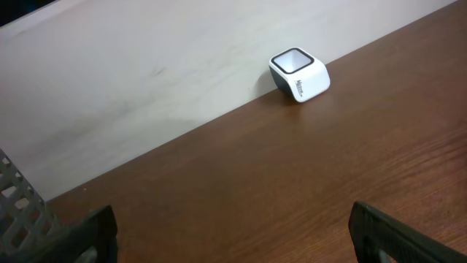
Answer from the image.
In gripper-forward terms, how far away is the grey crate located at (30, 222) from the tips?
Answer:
about 5.8 inches
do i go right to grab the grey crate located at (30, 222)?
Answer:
nope
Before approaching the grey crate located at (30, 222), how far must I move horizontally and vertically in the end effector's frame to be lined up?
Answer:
10.2 inches to the left, then 6.4 inches down
